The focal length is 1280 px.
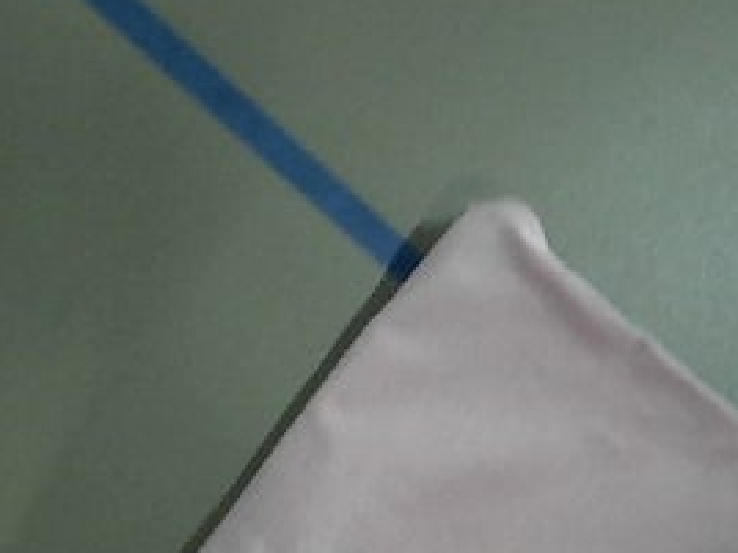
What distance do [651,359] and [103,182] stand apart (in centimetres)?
15.4

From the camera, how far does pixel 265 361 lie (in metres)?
0.310

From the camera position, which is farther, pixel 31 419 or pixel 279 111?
pixel 279 111

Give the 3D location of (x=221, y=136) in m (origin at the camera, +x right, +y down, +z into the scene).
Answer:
(-0.036, -0.035, 0.319)

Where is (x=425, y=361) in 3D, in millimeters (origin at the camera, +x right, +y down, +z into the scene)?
(14, 22, 325)

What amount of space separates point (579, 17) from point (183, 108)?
121mm

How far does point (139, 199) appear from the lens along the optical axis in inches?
12.11

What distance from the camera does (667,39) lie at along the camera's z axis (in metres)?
0.375

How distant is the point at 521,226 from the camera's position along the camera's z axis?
344mm

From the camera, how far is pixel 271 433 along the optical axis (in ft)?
1.006

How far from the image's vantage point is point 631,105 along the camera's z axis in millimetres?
365

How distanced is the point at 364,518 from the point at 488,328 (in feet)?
0.198

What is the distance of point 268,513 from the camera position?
30.2cm

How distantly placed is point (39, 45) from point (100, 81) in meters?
0.016

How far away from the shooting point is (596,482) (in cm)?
33.5

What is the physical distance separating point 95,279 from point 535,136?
12.7 centimetres

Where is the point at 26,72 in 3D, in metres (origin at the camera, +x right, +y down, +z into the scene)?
(-0.081, -0.048, 0.305)

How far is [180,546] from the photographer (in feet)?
0.963

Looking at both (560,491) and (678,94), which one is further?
(678,94)

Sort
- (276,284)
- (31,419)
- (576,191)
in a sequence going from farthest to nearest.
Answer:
(576,191), (276,284), (31,419)

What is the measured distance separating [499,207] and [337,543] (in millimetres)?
100

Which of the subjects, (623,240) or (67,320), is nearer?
(67,320)

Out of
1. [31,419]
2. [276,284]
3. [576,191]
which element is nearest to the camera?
[31,419]
